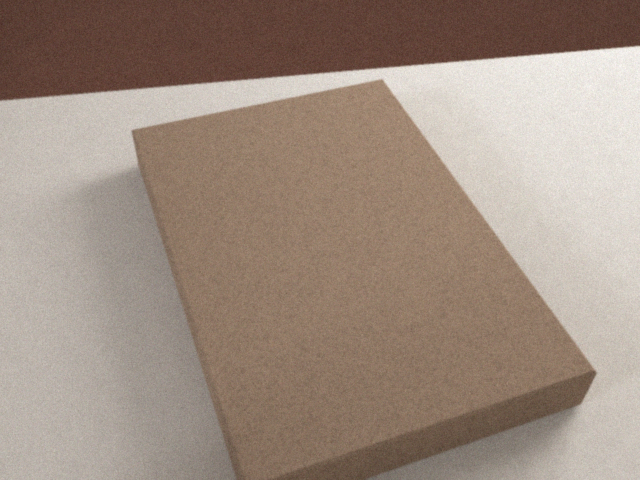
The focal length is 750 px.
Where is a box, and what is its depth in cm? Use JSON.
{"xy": [346, 289], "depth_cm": 25.3}
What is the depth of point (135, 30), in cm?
268.9
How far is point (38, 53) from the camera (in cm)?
257.7
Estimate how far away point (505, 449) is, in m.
0.235
